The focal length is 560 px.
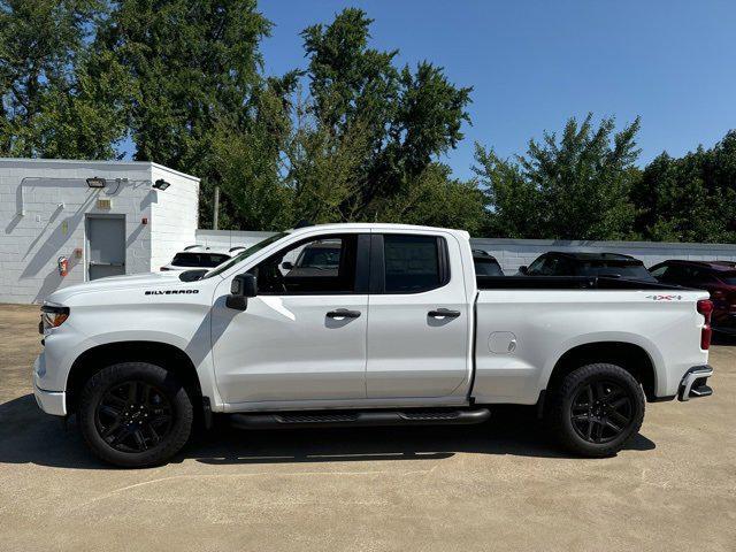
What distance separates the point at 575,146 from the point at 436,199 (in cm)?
1231

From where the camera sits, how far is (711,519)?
376cm

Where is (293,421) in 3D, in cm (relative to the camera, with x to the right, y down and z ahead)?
(-56, 111, 430)

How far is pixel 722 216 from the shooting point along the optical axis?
24.1 meters

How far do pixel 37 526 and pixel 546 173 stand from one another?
701 inches

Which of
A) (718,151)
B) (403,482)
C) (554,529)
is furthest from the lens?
(718,151)

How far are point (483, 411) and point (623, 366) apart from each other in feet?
4.42

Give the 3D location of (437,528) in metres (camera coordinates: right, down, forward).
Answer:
(0.44, 1.59, 3.56)

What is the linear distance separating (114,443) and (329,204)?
52.9ft

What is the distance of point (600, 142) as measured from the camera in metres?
17.8

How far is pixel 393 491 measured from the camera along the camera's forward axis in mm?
4062

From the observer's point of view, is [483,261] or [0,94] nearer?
[483,261]

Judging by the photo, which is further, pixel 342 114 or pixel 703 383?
pixel 342 114

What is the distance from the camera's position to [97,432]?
4.28 m

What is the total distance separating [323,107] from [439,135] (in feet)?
35.7

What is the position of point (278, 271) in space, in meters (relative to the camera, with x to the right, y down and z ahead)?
(-0.80, -0.04, 5.04)

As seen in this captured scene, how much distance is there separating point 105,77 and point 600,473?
92.4 ft

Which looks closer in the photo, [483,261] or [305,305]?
[305,305]

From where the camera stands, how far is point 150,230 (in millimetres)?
13797

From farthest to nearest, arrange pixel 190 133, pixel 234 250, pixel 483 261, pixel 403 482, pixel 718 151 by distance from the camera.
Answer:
pixel 190 133, pixel 718 151, pixel 234 250, pixel 483 261, pixel 403 482

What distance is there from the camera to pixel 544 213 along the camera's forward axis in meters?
18.5

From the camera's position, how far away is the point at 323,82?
34.5 metres

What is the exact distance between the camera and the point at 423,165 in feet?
116
